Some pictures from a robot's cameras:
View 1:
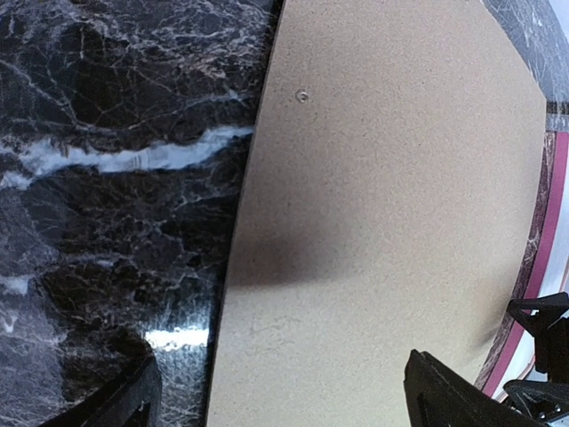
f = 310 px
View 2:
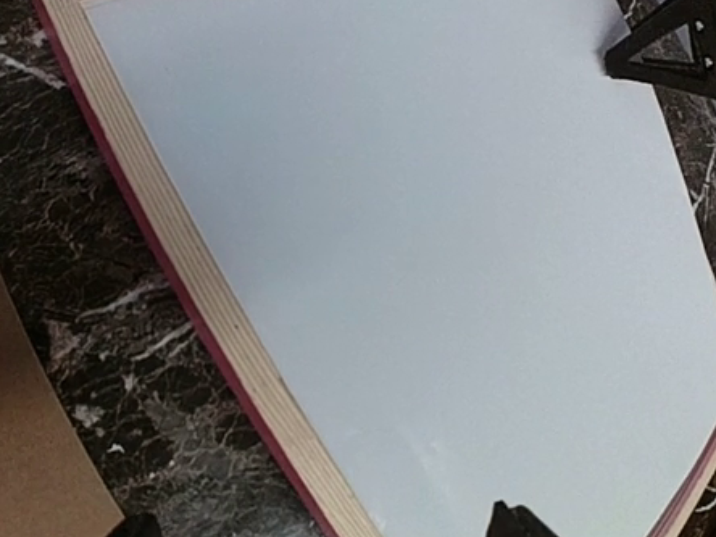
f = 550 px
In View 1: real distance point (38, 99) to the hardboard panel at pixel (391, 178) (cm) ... 13.4
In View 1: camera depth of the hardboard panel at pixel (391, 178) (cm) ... 12.6
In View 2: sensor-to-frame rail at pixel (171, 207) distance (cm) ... 18.7
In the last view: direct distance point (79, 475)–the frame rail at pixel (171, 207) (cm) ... 10.2
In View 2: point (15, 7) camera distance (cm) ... 18.5
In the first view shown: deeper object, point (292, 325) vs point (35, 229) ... point (292, 325)
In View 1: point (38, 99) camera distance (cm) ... 6.3
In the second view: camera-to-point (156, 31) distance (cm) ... 21.1
